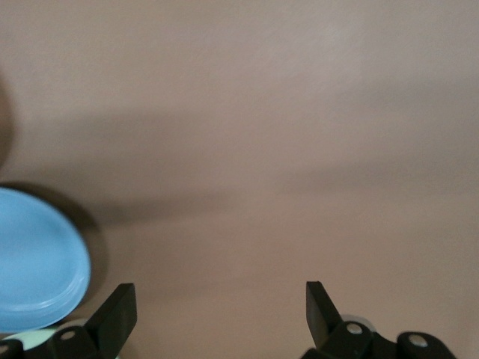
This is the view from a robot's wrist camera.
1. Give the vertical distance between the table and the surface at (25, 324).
21 mm.
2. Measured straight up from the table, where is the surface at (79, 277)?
15 mm.
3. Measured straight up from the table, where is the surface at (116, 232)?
0 mm.
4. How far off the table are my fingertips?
210 mm.
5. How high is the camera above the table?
348 mm.
